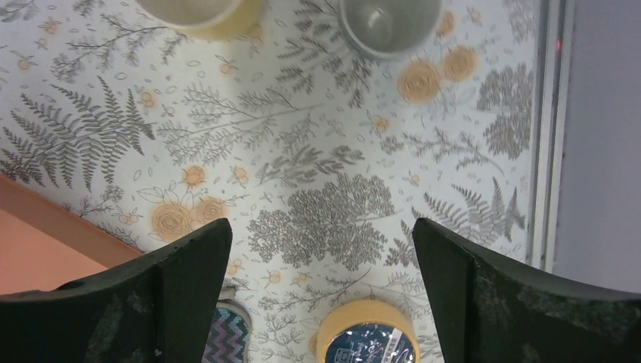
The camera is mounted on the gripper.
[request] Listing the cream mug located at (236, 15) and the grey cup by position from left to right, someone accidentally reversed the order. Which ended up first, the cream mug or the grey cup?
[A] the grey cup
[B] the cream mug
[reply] A
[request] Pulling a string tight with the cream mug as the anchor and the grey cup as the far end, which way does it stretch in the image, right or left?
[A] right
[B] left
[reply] A
